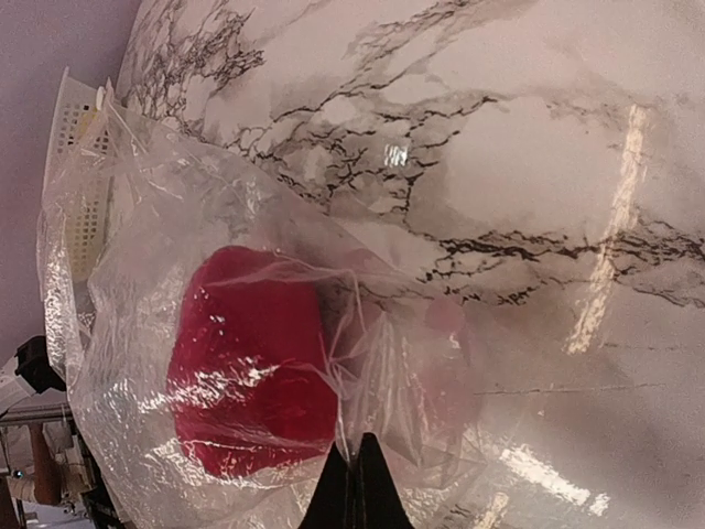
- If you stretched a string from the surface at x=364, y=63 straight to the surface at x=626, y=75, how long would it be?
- 4.2 inches
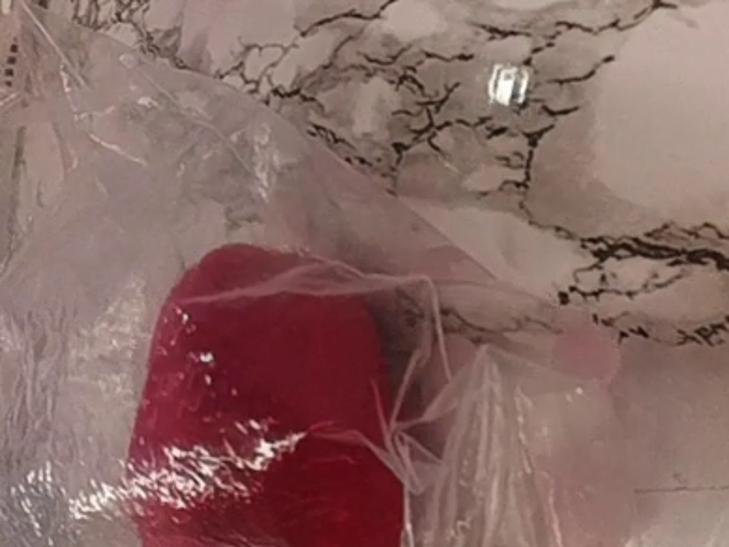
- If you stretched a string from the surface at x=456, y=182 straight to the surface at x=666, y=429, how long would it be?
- 2.9 inches
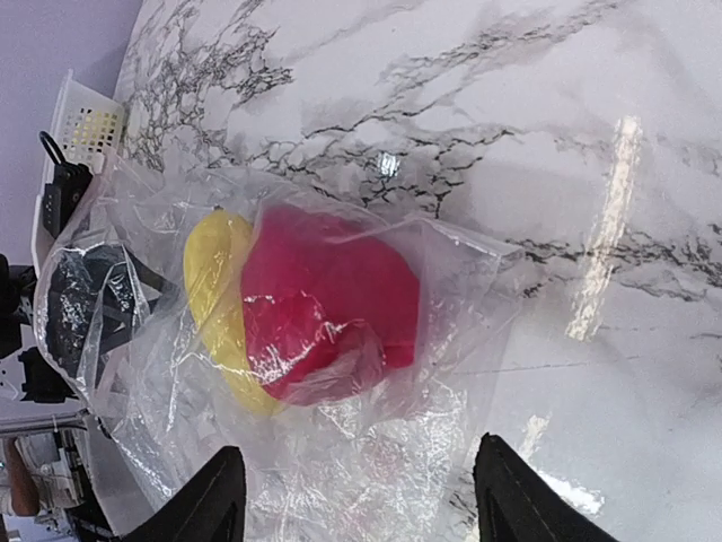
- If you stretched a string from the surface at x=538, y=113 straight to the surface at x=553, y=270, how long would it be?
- 2.5 inches
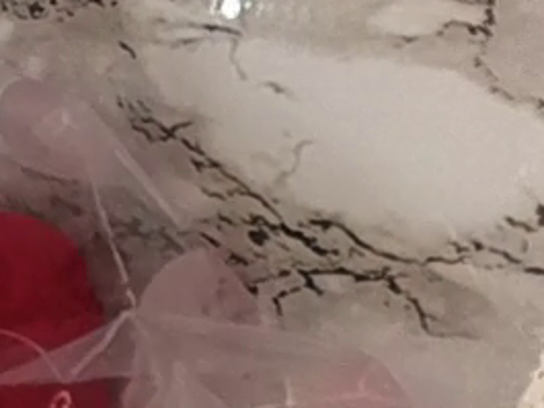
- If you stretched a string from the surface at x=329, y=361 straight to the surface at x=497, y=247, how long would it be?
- 1.2 inches
